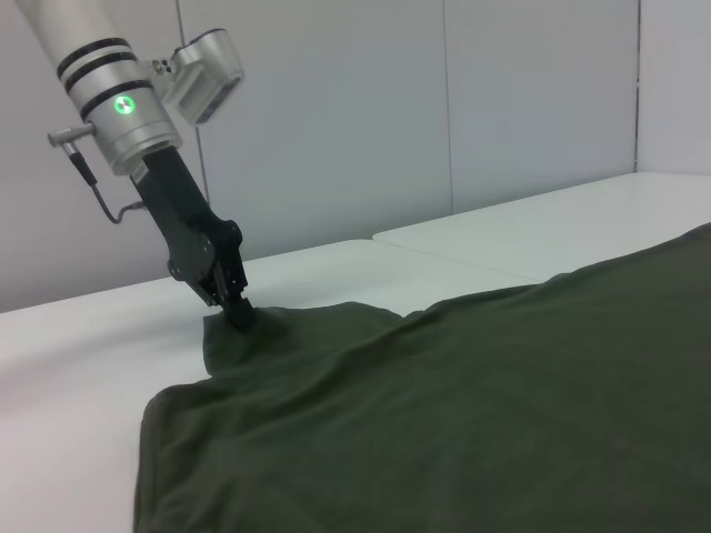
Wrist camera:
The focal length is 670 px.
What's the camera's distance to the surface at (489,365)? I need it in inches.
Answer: Depth: 18.3 inches.
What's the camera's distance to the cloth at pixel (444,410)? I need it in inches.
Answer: Depth: 16.1 inches.
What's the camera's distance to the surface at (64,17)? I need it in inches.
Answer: Depth: 20.3 inches.
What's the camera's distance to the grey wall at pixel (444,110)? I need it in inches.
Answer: Depth: 40.5 inches.
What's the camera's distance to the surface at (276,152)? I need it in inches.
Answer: Depth: 36.1 inches.
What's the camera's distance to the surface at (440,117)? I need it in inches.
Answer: Depth: 40.5 inches.
